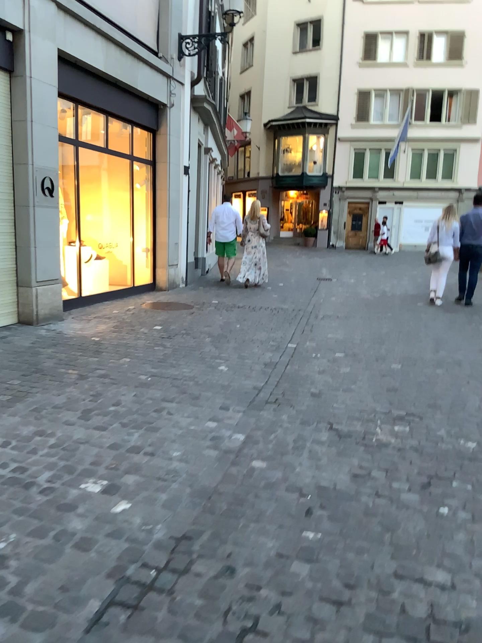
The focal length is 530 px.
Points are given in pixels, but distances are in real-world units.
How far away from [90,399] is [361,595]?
2430 millimetres

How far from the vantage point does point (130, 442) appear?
10.3 ft

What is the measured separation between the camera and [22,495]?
2502mm

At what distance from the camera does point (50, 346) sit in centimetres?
495

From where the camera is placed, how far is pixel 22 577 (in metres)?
1.95

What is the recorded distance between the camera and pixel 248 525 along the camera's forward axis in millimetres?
2328

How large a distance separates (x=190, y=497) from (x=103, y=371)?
2.07m

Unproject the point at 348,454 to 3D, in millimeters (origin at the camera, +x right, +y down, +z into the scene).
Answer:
(618, 795, 3025)

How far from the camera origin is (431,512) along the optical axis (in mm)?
2434

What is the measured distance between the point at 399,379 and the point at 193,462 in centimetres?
217

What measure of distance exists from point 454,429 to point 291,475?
4.13ft

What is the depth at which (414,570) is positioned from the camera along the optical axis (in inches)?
79.6

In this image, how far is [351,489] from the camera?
8.63ft

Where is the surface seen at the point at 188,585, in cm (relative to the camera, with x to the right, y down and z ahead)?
(-19, 99, 195)

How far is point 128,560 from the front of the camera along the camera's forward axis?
2.08m

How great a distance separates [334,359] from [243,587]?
10.6 feet

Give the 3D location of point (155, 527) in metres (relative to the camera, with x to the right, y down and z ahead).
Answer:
(-0.36, 0.92, 2.30)
